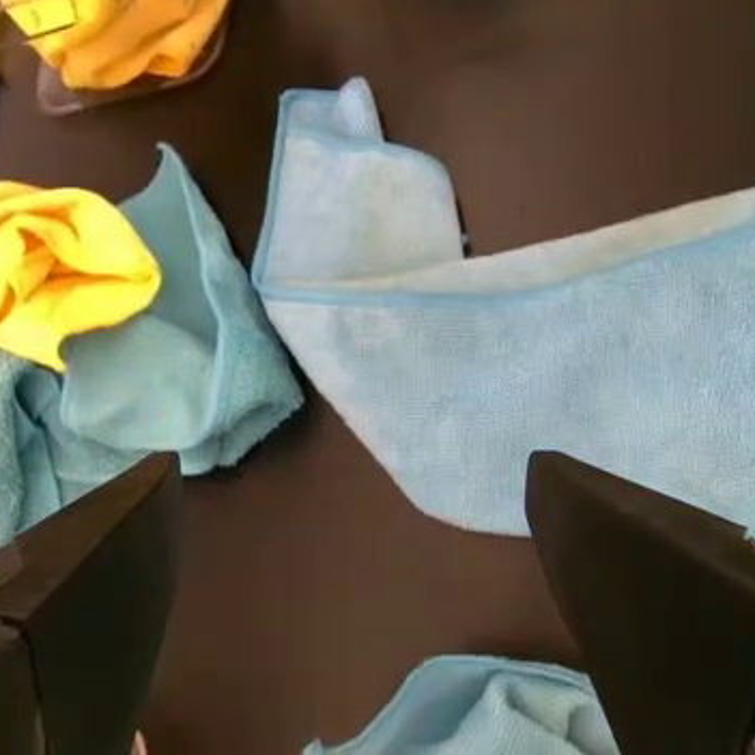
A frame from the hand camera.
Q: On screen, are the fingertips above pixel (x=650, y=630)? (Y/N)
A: Y.
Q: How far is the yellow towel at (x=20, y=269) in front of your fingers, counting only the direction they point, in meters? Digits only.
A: 0.246
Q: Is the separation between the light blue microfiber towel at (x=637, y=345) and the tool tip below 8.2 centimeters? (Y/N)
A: N.
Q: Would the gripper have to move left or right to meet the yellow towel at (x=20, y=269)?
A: left
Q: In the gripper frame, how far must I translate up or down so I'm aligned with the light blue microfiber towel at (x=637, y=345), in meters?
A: 0.023 down
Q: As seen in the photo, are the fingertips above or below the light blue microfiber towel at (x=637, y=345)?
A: Below.
